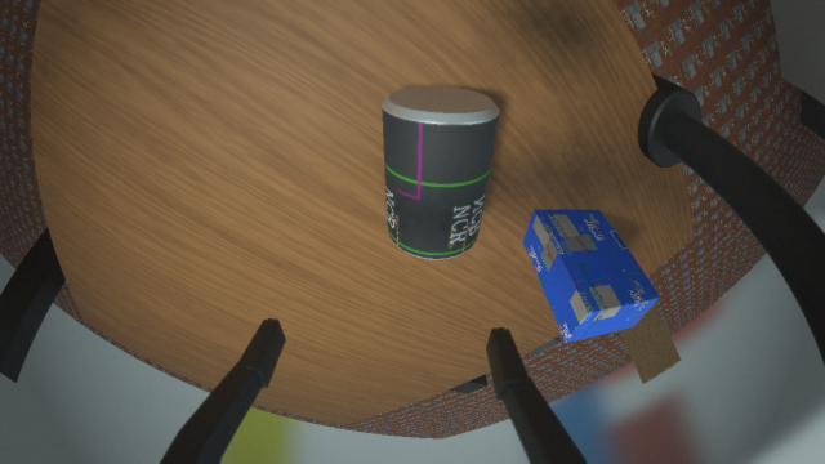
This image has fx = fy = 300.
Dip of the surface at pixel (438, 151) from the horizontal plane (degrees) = 9
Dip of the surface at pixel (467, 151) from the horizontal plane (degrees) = 17
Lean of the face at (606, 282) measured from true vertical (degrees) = 0
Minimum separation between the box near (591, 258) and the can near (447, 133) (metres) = 0.072
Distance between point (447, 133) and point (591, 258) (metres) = 0.178
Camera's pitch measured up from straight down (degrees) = 41
